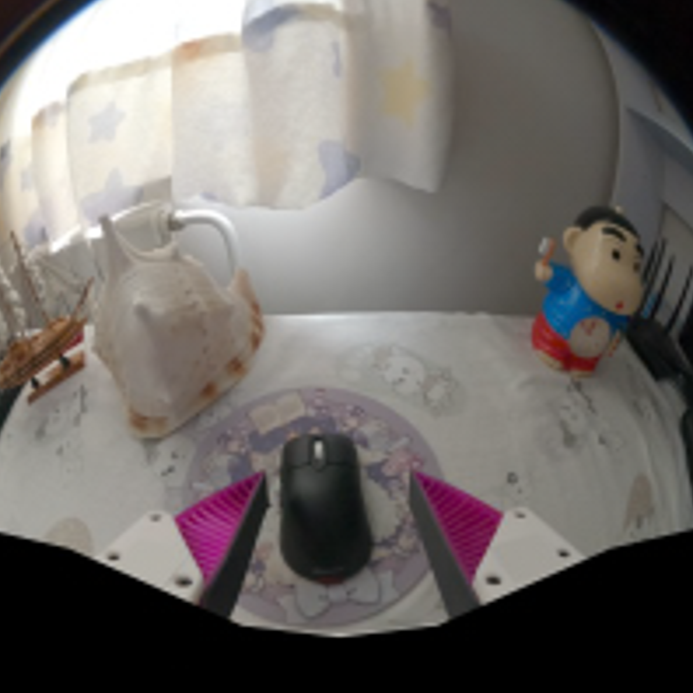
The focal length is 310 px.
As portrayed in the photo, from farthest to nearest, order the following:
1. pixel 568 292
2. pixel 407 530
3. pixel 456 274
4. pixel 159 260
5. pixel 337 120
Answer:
pixel 456 274, pixel 337 120, pixel 568 292, pixel 159 260, pixel 407 530

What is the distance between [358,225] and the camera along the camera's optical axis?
56.0 centimetres

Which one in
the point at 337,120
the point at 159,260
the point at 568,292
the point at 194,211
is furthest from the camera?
the point at 194,211

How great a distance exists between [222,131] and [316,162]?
0.153 m

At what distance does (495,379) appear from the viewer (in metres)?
0.323

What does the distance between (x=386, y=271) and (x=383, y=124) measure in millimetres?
313

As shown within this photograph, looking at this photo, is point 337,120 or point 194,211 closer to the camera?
point 337,120

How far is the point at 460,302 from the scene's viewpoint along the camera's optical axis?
0.681 meters

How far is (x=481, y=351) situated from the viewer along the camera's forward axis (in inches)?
13.96

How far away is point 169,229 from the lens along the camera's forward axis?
0.460 m

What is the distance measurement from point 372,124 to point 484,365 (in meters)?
0.403

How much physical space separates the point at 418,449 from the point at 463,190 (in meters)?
0.488

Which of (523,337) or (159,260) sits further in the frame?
(523,337)

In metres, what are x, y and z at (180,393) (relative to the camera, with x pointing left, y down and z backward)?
(0.148, 0.041, -0.242)

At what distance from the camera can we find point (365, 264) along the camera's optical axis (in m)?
0.619

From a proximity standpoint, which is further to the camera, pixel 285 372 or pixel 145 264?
pixel 285 372

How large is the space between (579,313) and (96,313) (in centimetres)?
53.0

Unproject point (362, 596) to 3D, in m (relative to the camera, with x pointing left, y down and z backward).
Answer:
(-0.013, 0.182, -0.167)

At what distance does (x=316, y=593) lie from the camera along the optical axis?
167mm

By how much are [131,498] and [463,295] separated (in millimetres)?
710

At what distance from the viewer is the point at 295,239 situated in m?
0.574

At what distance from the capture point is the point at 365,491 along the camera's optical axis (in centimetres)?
23.2

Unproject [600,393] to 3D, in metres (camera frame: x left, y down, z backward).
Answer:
(-0.352, 0.060, -0.307)
